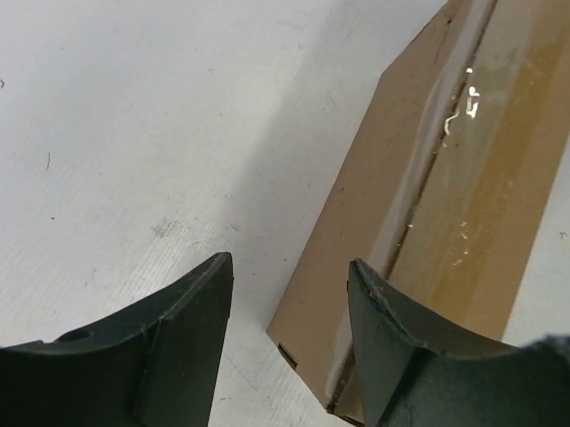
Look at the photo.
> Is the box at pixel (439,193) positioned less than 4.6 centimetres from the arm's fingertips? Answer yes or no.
no
